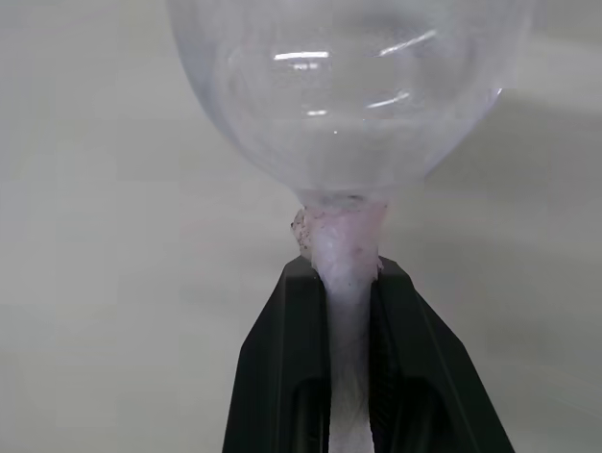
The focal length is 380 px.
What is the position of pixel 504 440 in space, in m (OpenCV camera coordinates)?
(0.030, 0.031, 0.056)

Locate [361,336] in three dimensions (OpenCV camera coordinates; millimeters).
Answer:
(12, 22, 76)

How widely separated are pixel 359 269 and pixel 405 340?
0.052ft

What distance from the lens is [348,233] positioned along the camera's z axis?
74 mm

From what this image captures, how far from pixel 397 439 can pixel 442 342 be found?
0.059 feet

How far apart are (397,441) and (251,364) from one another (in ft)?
0.094

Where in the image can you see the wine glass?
(346, 101)

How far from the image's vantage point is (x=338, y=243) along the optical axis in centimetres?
7.4

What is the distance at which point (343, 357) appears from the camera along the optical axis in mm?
76

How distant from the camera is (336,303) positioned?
0.074m

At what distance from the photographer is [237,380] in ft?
0.203

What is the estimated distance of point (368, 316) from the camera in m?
0.075

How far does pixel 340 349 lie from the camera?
7.5cm

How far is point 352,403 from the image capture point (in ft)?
0.251
